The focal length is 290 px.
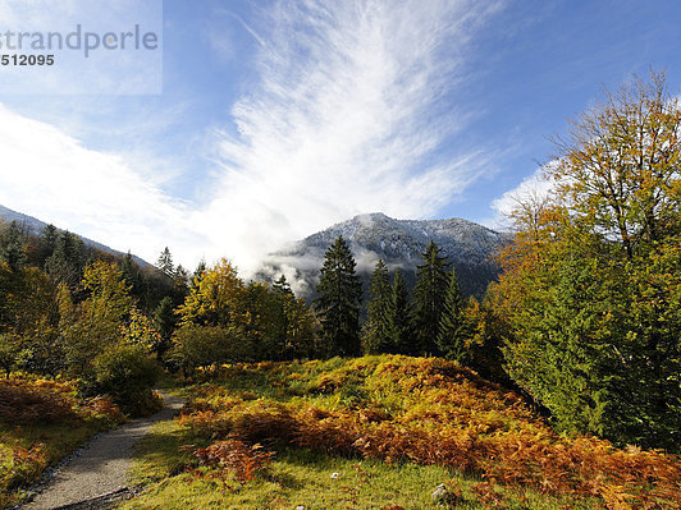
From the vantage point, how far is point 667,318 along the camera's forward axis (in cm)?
821

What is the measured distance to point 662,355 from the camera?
904 cm

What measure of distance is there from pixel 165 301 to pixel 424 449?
4942 centimetres

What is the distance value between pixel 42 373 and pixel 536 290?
28240 millimetres

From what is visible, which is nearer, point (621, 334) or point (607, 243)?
point (621, 334)

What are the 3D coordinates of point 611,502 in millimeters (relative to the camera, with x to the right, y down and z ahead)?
(4886, 4478, 5064)

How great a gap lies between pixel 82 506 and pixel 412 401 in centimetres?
1191

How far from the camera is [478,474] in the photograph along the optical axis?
271 inches

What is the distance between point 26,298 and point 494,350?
44.8 meters

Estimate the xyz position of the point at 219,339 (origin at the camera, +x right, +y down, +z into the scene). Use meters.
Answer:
(-10.59, 7.52, 26.56)

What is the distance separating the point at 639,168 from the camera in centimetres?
1053

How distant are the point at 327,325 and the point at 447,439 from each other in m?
27.7

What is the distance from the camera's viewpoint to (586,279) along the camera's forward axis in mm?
10123

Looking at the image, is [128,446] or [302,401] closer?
[128,446]

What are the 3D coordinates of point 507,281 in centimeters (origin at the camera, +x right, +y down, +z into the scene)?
(1113, 182, 1899)

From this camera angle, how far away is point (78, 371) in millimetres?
17228

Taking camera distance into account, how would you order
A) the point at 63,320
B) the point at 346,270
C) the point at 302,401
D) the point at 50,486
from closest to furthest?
the point at 50,486
the point at 302,401
the point at 63,320
the point at 346,270

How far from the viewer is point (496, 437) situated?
899cm

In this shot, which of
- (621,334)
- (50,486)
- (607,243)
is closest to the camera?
(50,486)

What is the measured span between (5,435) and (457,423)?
14.7 m

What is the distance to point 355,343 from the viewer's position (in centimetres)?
3540

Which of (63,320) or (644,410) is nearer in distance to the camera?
(644,410)

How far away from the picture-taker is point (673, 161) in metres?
9.48
